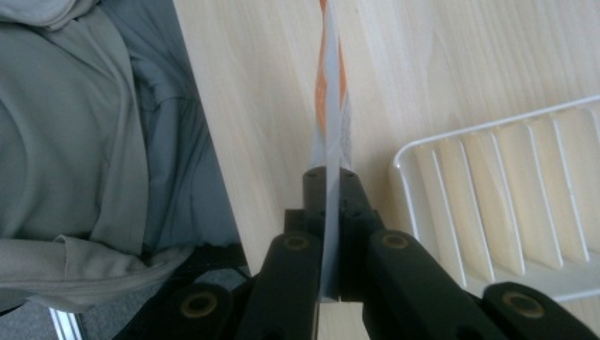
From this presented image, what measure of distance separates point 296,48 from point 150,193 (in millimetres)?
252

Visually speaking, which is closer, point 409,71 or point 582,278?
point 582,278

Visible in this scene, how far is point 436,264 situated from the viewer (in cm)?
6.4

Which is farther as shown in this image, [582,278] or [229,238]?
[229,238]

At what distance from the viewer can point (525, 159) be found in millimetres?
265

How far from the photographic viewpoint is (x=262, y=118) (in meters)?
0.337

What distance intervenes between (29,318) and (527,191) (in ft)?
4.675

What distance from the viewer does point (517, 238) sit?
10.42 inches

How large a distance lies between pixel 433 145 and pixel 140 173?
0.333m

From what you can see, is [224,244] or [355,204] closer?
[355,204]

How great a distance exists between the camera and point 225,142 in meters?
0.341

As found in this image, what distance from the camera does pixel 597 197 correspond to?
25.4cm

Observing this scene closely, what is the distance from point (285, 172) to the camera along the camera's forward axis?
337mm

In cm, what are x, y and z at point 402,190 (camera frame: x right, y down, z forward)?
(10.3, 2.1, 30.7)

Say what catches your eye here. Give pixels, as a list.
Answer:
- thin bag [329, 106]

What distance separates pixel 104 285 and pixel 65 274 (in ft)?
0.140

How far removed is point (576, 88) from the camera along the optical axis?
0.306 m

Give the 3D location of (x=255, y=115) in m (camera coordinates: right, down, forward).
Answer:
(-0.048, -0.059, 0.337)
